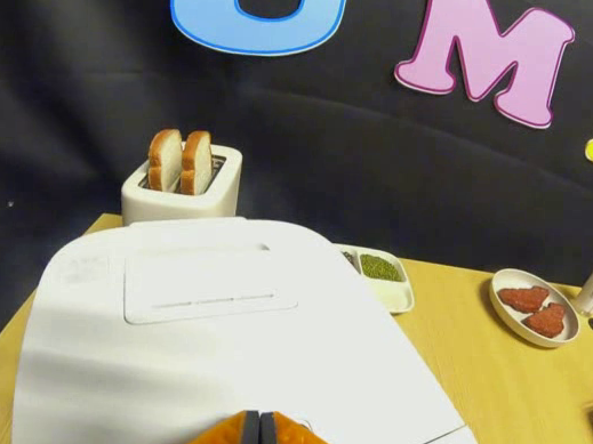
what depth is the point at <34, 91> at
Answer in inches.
19.3 inches

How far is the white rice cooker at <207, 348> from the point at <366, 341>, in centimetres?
9.8 centimetres

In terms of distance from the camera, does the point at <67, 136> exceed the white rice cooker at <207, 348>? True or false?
True

